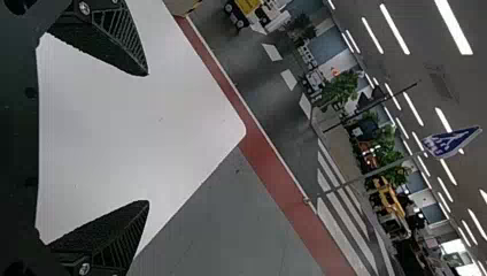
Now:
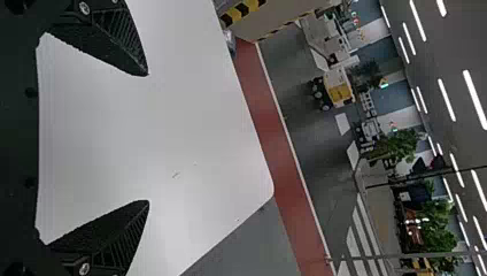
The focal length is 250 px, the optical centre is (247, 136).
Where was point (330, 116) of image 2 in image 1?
[276, 75]
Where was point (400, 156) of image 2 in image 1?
[346, 97]
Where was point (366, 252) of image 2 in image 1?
[335, 184]
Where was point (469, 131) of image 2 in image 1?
[395, 59]
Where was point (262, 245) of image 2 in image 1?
[246, 203]
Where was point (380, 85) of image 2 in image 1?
[315, 36]
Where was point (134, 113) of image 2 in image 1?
[108, 70]
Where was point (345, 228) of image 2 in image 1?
[314, 171]
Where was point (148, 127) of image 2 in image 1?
[124, 82]
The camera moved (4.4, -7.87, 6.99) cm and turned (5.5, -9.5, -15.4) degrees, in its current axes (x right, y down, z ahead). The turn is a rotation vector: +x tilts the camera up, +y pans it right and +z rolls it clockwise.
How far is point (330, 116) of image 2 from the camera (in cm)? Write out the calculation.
Match in image 1: (276, 75)
Lens distortion: small
Without the rotation = (276, 75) rotated by (-5.5, 9.5, 15.4) degrees = (330, 114)
Parallax in y = 114 − 116 = -2 px, too small to triangulate
Estimated depth ≈ 587.7 cm
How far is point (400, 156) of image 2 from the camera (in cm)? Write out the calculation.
Match in image 1: (346, 97)
Lens distortion: small
Without the rotation = (346, 97) rotated by (-5.5, 9.5, 15.4) degrees = (401, 154)
Parallax in y = 154 − 156 = -2 px, too small to triangulate
Estimated depth ≈ 761.2 cm
